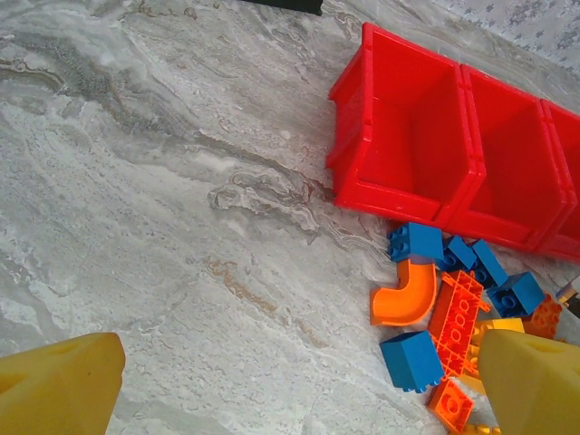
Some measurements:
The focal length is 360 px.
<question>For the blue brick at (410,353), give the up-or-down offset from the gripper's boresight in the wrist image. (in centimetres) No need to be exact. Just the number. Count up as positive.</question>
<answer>-15</answer>
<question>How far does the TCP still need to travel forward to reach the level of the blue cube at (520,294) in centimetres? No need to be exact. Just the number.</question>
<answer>22</answer>
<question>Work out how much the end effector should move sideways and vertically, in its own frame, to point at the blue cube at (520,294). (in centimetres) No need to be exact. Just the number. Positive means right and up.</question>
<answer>(23, -15)</answer>
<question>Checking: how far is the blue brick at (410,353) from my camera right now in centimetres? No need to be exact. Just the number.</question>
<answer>29</answer>
